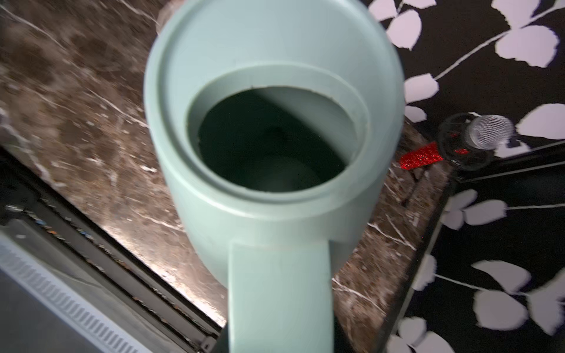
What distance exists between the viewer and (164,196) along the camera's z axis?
429 mm

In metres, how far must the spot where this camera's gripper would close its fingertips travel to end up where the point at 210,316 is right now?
0.401

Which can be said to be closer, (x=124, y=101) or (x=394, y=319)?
(x=394, y=319)

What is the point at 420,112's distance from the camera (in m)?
0.602

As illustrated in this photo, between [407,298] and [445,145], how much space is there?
1.363 ft

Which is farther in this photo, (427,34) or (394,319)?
(427,34)

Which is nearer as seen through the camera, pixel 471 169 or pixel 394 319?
pixel 394 319

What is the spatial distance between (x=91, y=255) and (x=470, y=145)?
0.716 metres

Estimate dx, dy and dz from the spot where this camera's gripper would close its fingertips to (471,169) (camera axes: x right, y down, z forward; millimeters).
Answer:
(338, -70, 253)

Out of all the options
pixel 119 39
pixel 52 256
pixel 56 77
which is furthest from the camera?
pixel 119 39

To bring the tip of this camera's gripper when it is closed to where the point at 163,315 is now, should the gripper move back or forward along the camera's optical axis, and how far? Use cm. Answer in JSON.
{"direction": "back", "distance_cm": 2.3}

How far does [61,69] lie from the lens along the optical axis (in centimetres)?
43.2

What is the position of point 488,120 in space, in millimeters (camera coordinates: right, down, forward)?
(325, -90, 308)

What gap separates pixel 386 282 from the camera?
501mm

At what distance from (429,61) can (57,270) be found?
911 millimetres

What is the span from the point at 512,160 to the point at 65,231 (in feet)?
3.468

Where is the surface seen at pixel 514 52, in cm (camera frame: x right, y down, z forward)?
(46.7, -24.0, 39.3)

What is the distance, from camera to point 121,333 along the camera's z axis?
377 millimetres

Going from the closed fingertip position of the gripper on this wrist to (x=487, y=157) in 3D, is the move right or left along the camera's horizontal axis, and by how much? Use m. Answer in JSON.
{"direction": "right", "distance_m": 0.360}

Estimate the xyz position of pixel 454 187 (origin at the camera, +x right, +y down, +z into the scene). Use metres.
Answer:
(0.573, 0.017, 0.646)

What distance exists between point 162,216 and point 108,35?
1.382ft

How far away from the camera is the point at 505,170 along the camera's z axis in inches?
21.47

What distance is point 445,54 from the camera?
461 mm

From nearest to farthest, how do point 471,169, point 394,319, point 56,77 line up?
1. point 394,319
2. point 471,169
3. point 56,77

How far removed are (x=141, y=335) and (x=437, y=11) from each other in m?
0.643

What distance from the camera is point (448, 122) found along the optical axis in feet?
1.175

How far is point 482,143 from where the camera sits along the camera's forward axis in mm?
316
